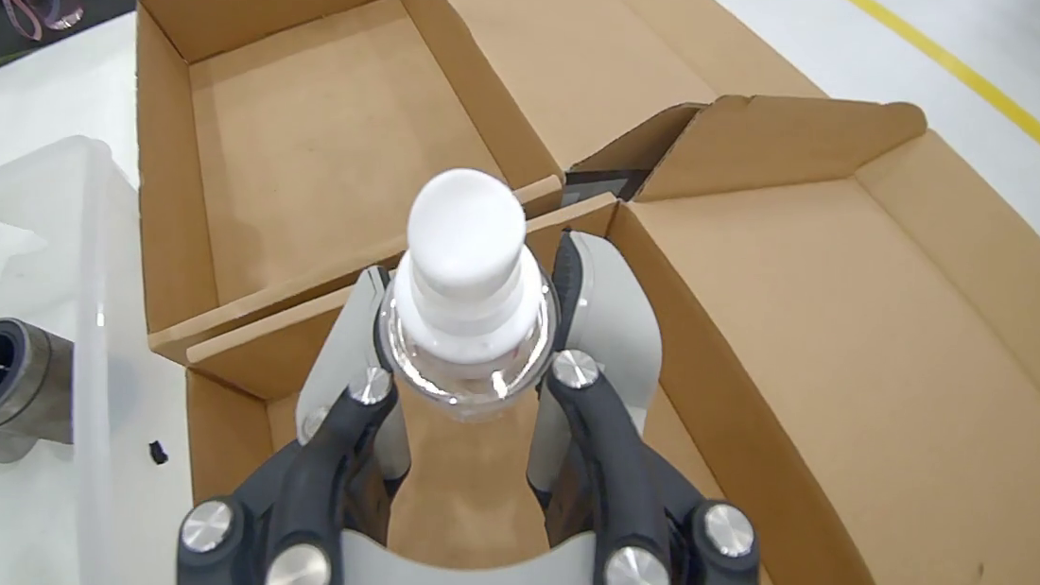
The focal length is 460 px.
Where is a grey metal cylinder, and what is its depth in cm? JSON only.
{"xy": [9, 372], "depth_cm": 19.6}
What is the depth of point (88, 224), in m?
0.200
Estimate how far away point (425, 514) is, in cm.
21.9
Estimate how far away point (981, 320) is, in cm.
25.0
